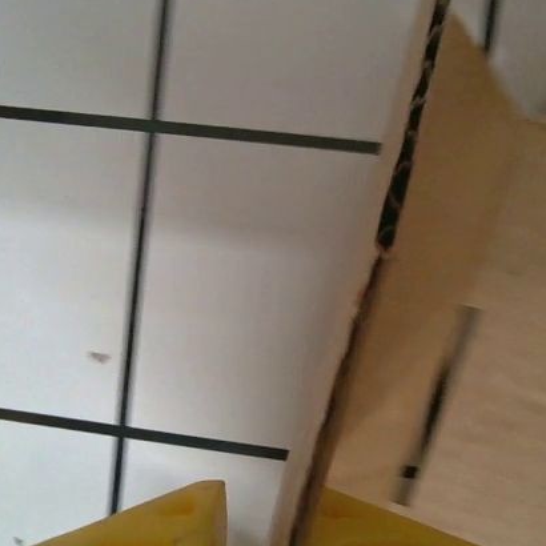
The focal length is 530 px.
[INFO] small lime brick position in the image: Small lime brick not found.
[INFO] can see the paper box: True.
